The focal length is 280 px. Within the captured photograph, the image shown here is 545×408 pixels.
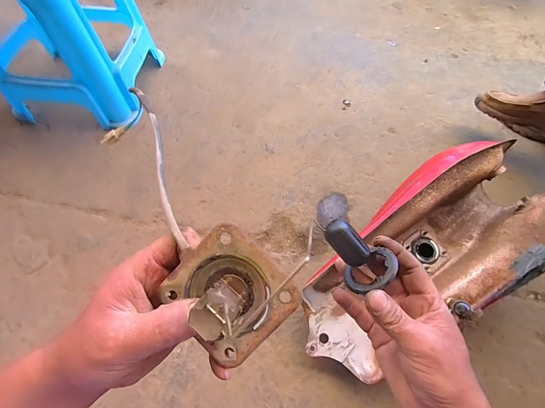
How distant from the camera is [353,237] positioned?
0.258 metres

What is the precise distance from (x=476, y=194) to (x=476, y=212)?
0.165 ft

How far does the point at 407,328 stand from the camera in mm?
242

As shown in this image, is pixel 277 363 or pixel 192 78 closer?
pixel 277 363

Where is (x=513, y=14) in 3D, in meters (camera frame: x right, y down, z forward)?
(1.105, -0.871, 1.307)

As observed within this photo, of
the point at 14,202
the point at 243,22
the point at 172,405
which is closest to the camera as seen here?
the point at 172,405

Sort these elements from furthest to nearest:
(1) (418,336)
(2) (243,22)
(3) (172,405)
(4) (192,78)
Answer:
(2) (243,22)
(4) (192,78)
(3) (172,405)
(1) (418,336)

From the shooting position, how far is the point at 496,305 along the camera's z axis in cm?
66.5

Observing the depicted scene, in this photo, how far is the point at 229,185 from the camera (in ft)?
2.636

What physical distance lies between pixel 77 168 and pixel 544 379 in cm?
126.0

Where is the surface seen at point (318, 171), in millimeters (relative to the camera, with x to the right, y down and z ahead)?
(133, -95, 822)

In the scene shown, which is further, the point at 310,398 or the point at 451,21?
the point at 451,21

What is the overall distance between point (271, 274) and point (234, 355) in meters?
0.061

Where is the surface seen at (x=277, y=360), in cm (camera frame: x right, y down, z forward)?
(1.0, 33.1, 60.0)

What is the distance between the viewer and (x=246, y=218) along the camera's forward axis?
0.758 metres

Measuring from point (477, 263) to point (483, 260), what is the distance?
0.011 meters

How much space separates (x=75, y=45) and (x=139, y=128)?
0.247 meters

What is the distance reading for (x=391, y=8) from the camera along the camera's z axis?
4.246 feet

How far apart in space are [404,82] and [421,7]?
563 mm

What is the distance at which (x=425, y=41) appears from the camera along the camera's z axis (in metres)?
1.169

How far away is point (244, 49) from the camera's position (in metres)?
1.088

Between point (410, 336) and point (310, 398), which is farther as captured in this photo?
point (310, 398)

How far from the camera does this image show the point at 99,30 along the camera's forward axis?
1117mm
